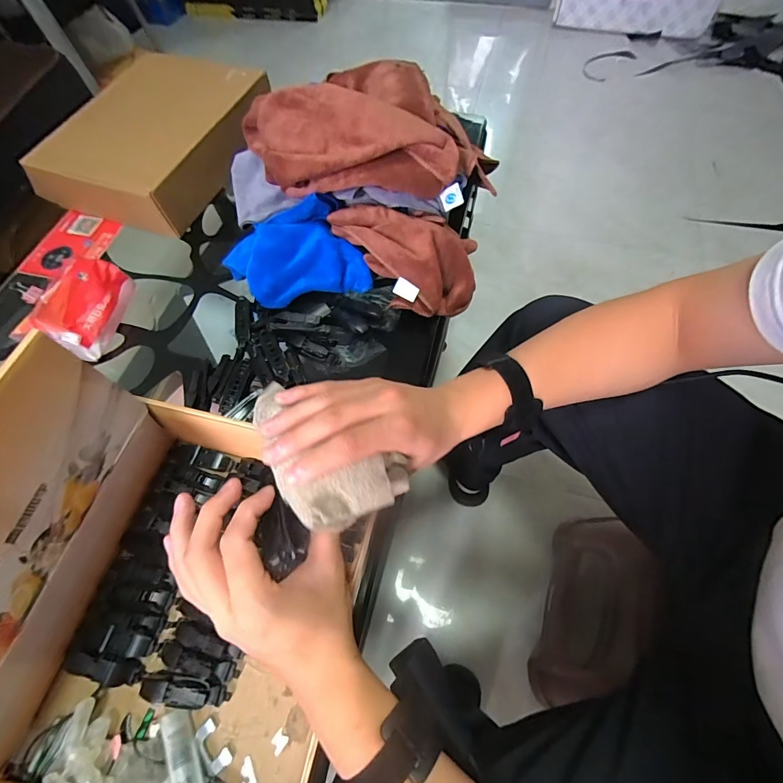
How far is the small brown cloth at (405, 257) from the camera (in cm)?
54.5
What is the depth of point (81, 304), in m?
0.513
